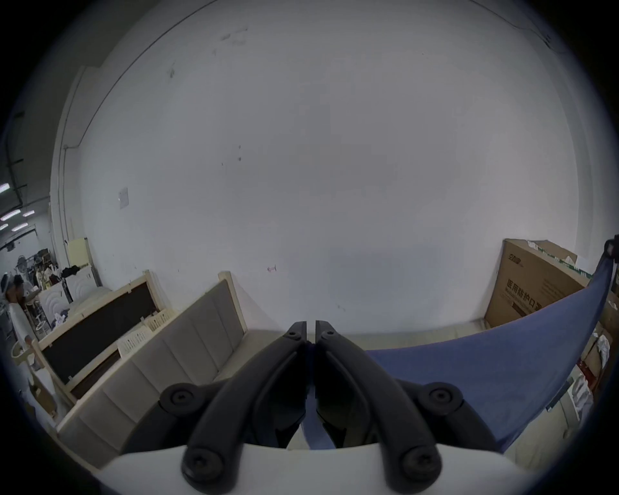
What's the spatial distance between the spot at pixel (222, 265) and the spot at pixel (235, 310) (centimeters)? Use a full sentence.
In the real scene, the spot at pixel (222, 265) and the spot at pixel (235, 310) are separated by 26.2 cm, point to point.
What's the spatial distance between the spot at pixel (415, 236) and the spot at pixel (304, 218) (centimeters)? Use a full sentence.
In the real scene, the spot at pixel (415, 236) and the spot at pixel (304, 218) are separated by 49.5 cm, point to point.
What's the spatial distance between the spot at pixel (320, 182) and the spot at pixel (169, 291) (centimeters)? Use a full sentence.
In the real scene, the spot at pixel (320, 182) and the spot at pixel (169, 291) are separated by 135.2 cm, point to point.
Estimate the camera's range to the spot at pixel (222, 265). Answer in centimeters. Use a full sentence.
Seen from the camera, the spot at pixel (222, 265) lies at a depth of 93.7 cm.
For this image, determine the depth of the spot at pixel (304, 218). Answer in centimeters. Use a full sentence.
In camera coordinates, the spot at pixel (304, 218) has a depth of 78.4 cm.
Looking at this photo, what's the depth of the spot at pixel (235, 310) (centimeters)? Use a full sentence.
The depth of the spot at pixel (235, 310) is 93.2 cm.
